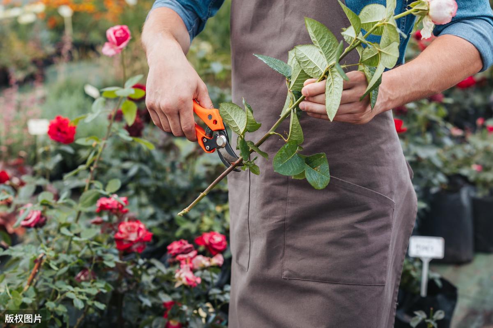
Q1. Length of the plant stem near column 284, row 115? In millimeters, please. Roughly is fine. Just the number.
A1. 462

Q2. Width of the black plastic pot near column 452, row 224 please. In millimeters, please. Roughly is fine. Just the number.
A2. 249

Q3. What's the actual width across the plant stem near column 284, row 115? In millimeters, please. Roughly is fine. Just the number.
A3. 7

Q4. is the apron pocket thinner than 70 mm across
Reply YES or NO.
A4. NO

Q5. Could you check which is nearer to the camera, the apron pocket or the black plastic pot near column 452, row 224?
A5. apron pocket

